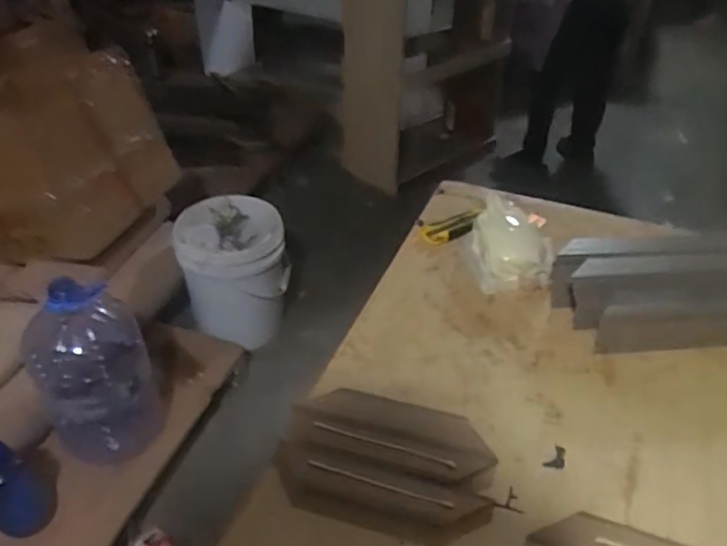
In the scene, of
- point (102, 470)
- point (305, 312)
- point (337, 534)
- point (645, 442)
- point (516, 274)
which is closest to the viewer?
point (337, 534)

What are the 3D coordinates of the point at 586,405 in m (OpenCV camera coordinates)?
(0.253, 0.150, 0.717)

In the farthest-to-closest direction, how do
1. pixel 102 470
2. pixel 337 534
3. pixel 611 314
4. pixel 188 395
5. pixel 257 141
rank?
pixel 257 141 → pixel 188 395 → pixel 102 470 → pixel 611 314 → pixel 337 534

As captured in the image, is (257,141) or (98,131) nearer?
(98,131)

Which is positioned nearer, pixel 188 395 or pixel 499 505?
pixel 499 505

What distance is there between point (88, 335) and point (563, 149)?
2076 millimetres

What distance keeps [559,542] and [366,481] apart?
19.0cm

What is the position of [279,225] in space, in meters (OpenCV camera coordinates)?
(-0.221, -0.124, 1.660)

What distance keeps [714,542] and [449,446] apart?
0.850 feet

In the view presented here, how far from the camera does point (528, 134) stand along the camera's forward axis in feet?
8.76

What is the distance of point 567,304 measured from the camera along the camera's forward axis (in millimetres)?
840

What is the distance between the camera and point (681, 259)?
2.597 feet

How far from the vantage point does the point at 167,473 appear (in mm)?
1460

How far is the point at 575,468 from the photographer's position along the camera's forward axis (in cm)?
65.4

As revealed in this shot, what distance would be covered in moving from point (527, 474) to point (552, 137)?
2.23 metres

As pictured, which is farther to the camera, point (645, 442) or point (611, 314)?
point (611, 314)

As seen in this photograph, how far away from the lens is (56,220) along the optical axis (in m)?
1.47

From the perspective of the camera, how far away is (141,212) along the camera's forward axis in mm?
1562

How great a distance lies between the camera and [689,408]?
0.70 m

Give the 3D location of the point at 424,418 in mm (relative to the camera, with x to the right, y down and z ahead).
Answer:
(67, 159, 689)

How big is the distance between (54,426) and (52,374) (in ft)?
0.73

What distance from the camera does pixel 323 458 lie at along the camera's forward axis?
0.65m

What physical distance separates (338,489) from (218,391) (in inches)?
41.24
